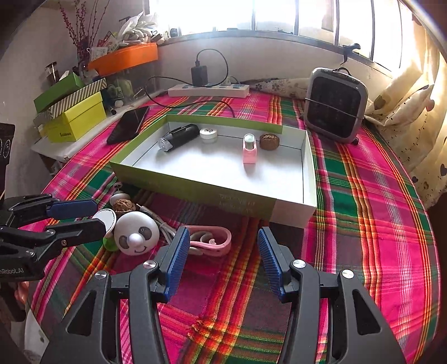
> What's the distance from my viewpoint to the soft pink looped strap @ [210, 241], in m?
0.138 m.
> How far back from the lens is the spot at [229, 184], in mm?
202 mm.
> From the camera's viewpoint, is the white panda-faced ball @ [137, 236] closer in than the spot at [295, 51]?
Yes.
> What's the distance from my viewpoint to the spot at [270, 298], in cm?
11.4 cm.
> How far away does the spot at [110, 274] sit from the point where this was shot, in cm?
12.7 cm.
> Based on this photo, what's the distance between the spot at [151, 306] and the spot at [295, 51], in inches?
25.1 in.
